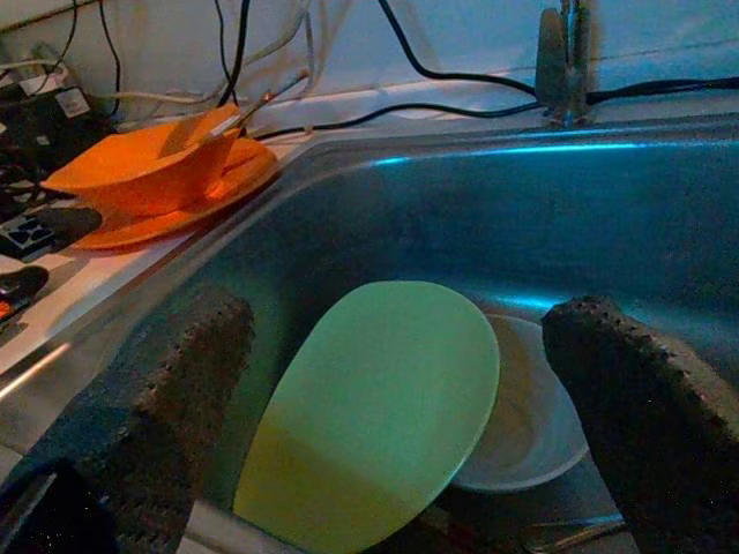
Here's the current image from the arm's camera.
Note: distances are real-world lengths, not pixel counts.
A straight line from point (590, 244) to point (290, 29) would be 0.38 m long.
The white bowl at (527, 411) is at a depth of 0.34 m.
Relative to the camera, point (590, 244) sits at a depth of 0.40 m.
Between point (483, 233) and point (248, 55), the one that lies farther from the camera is point (248, 55).
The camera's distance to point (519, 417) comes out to 0.33 m.
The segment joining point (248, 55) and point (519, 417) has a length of 0.48 m.
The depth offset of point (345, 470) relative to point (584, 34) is -0.06 m.
